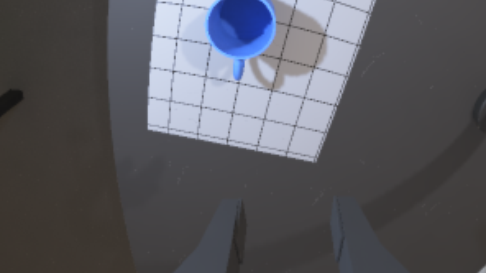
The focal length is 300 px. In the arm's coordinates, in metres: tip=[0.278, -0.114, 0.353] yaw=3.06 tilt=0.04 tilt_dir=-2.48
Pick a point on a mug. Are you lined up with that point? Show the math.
Mug: at (240, 25)
Going straight down, the gripper lands at: (276, 39)
Error right in the picture ≈ -0.045 m
Error up in the picture ≈ 0.023 m
Picture right, in the arm's axes = (cos(yaw), sin(yaw)) = (cos(3.06), sin(3.06)) = (-0.997, 0.082)
Picture up, in the arm's axes = (-sin(yaw), cos(yaw)) = (-0.082, -0.997)
Move = error right × picture right + error up × picture up = -0.045 × (-0.997, 0.082) + 0.023 × (-0.082, -0.997) = (0.043, -0.027) m
Goal = tip + move = (0.278, -0.114) + (0.043, -0.027) = (0.321, -0.141) m
Length of the move = √(0.043² + (-0.027)²) = 0.051 m
Lined up (within 0.02 m)? 0.051 ≥ 0.02, so no
